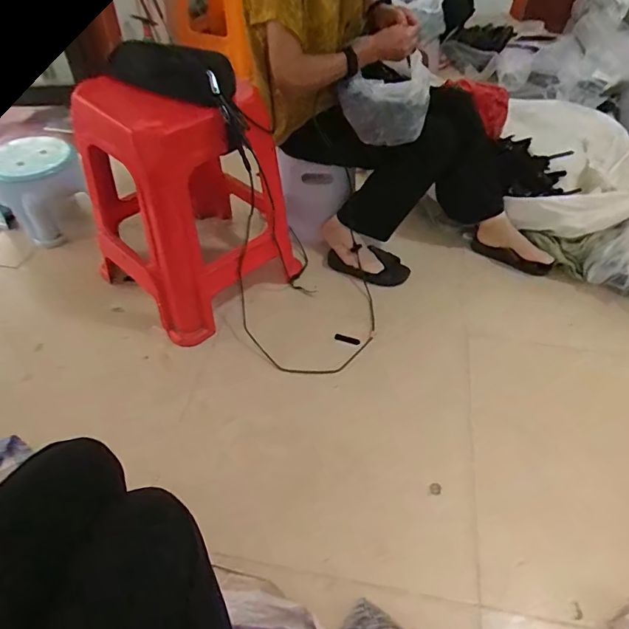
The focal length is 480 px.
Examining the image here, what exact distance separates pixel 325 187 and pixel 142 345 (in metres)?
0.636

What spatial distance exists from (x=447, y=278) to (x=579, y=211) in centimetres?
38.3

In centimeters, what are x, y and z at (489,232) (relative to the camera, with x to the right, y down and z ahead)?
(47.4, -22.4, 130.9)

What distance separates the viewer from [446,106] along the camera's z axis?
108.8 centimetres

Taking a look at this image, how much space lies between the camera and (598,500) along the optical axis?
2.952ft

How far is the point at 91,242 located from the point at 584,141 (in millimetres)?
1443

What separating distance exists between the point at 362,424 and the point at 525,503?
1.080 ft

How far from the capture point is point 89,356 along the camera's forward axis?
1.000 metres

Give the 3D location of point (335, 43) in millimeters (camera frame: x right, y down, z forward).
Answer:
(55, -712, 1269)

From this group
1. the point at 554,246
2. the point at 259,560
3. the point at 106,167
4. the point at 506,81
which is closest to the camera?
the point at 259,560

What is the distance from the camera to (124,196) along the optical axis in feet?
3.515

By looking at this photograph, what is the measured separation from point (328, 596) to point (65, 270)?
916mm

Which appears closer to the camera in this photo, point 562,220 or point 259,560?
point 259,560

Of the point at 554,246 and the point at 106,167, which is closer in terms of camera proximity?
the point at 106,167

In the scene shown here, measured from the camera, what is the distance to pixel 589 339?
1142mm

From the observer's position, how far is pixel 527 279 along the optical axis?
1259 mm

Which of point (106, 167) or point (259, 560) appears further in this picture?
point (106, 167)

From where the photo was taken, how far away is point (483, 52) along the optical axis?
2.103 metres

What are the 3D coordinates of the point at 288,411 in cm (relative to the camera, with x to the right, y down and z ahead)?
(-5.4, 20.1, 99.7)

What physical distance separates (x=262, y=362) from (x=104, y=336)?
1.128ft

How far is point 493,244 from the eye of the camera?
4.333ft

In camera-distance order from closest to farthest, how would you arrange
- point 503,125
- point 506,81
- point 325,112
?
1. point 325,112
2. point 503,125
3. point 506,81

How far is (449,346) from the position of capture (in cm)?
112.3
